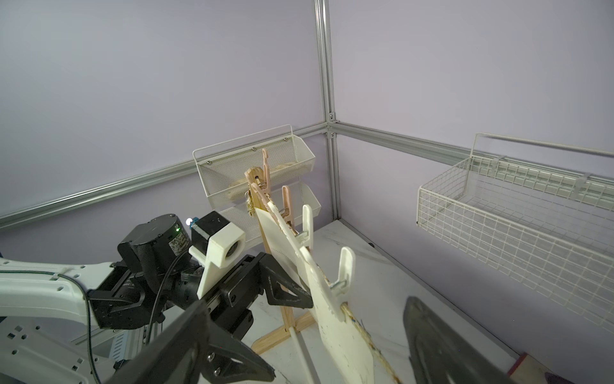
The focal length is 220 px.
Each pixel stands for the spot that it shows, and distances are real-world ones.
Report the point-to-point distance between pixel 113,100 and pixel 352,187.
The distance of pixel 113,100 from pixel 352,187 is about 0.756 metres.
Of pixel 472,138 and pixel 185,20, which lies nearer to the camera?
Comparing pixel 472,138 with pixel 185,20, the nearer to the camera is pixel 472,138.
Who's farther from the camera here, pixel 194,324 or pixel 57,293?
Of the two, pixel 194,324 and pixel 57,293, the farther is pixel 57,293.
Roughly how far is pixel 194,324 from pixel 190,92 in the actual scene?
Pixel 190,92 lies at a distance from pixel 194,324 of about 0.637 metres.
Please determine whether pixel 352,187 is closer to the camera than pixel 113,100. (Y/N)
N
From the camera's point of view, is pixel 190,92 more than 0.2 metres away? (Y/N)
Y
How far is pixel 185,20 to pixel 472,138?
distance from pixel 185,20 to pixel 472,138 is roughly 0.703 metres
